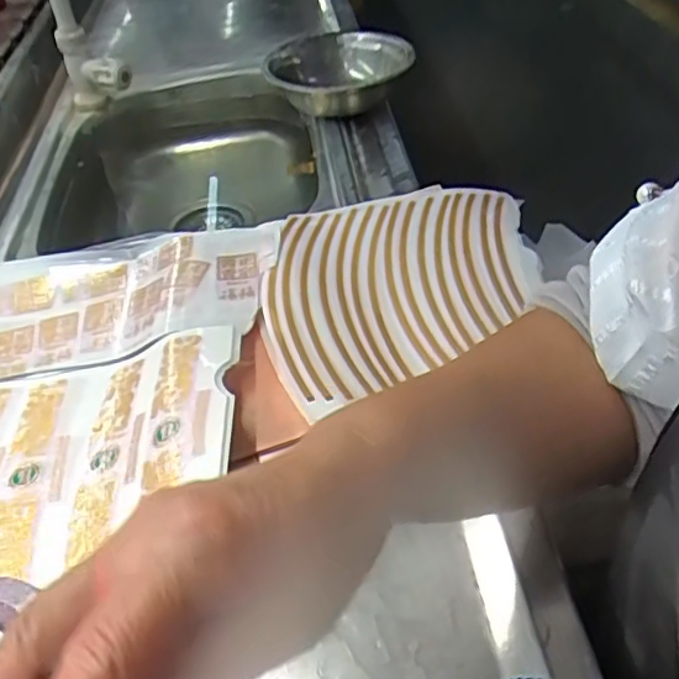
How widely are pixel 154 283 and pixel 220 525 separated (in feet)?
1.371

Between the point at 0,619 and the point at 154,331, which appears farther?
the point at 154,331

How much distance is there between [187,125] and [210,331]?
1.912 ft

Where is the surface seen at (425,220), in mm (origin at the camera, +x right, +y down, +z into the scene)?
(72, -100, 601)

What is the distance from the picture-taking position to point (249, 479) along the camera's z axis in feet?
0.721

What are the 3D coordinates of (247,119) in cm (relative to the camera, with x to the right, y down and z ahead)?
(-13.2, -31.5, 102.0)

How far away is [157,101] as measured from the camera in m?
0.984

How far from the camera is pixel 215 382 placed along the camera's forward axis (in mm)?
468

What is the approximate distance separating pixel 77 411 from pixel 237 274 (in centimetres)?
16.0

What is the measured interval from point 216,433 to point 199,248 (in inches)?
8.28

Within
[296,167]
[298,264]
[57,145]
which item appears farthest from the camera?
[57,145]

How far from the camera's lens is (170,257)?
58.9cm

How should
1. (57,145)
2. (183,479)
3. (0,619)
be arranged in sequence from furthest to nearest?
(57,145)
(183,479)
(0,619)

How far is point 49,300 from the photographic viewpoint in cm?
60.6

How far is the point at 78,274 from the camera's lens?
0.616m

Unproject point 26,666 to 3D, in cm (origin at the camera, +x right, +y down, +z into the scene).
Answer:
(-8.4, 8.7, 19.0)

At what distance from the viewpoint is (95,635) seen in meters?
0.176

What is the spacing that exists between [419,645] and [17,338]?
40.7 centimetres

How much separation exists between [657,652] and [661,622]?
16mm

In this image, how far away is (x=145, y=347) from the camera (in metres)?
0.529

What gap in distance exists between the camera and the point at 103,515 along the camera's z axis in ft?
1.388

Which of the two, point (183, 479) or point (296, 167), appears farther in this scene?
point (296, 167)

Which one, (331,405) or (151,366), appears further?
(151,366)
